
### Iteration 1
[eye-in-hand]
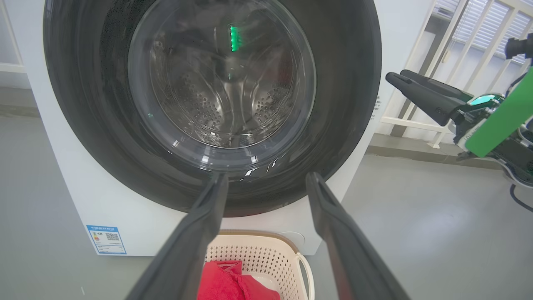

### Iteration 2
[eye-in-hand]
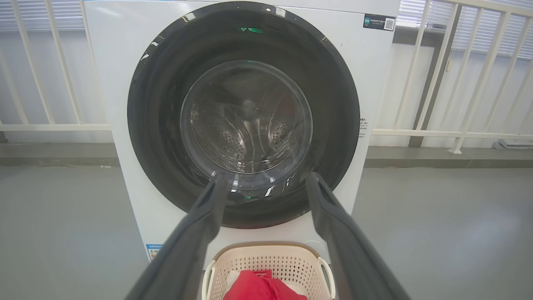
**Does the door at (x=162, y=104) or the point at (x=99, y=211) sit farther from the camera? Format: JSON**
{"answer": "point at (x=99, y=211)"}

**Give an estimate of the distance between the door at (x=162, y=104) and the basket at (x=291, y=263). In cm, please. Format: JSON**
{"answer_cm": 55.7}

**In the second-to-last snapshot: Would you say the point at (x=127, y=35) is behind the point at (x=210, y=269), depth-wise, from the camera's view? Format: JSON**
{"answer": false}

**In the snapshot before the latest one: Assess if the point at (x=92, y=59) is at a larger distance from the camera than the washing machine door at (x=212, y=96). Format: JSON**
{"answer": false}

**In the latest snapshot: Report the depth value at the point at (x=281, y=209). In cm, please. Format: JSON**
{"answer_cm": 52.0}

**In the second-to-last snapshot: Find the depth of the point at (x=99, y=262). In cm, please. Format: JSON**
{"answer_cm": 52.7}

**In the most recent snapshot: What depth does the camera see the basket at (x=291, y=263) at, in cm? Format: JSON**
{"answer_cm": 61.7}

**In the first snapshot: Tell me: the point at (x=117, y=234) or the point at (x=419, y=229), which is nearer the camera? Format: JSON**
{"answer": "point at (x=117, y=234)"}

